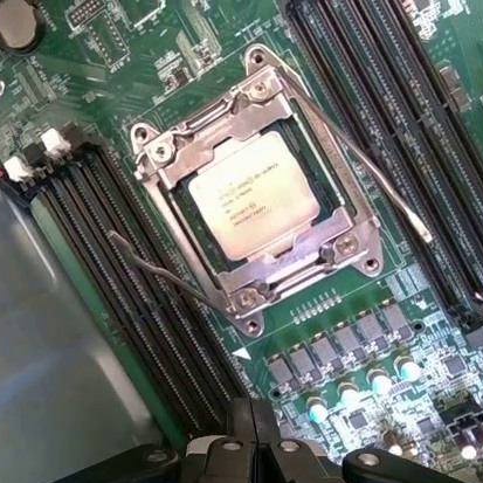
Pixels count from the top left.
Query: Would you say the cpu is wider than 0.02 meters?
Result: Yes.
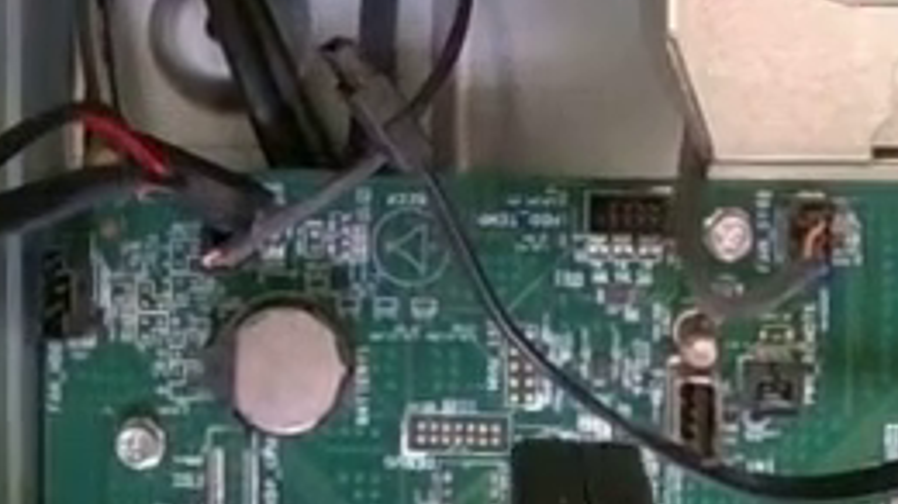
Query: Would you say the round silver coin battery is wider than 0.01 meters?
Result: Yes.
